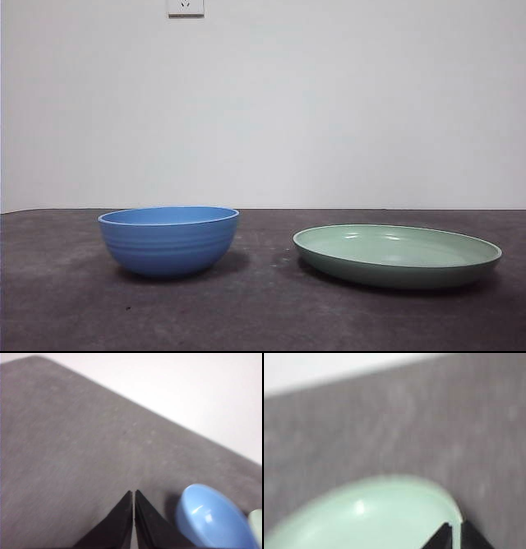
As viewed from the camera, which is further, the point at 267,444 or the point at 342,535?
the point at 267,444

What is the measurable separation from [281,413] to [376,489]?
1.403 feet

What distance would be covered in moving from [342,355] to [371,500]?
1.510ft

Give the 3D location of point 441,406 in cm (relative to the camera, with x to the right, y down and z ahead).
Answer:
(6.6, -6.3, 55.4)

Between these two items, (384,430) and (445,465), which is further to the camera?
(384,430)

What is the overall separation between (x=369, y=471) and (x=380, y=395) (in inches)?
9.12

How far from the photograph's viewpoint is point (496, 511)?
336mm

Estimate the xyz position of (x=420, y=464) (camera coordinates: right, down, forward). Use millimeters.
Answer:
(29, 15, 446)

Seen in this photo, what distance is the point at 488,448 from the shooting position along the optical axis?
1.389 ft

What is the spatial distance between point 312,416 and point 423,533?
0.41 m

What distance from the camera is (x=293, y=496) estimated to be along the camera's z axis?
487 mm

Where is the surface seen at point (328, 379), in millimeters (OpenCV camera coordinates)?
(-133, -145, 821)

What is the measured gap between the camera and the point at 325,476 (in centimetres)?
50.0

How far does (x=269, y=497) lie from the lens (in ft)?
1.65

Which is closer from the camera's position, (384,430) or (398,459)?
(398,459)

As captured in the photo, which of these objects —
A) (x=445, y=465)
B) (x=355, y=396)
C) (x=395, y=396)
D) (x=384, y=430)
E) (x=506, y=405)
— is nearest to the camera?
(x=445, y=465)

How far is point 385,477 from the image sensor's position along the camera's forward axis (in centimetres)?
44.9

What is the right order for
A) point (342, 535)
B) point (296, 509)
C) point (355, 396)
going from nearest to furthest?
point (342, 535), point (296, 509), point (355, 396)

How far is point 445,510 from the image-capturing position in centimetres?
33.1

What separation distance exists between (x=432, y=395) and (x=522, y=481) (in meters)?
0.27

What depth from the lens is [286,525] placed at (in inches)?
15.33

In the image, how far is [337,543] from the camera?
38.0 cm

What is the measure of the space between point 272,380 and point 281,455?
307 mm
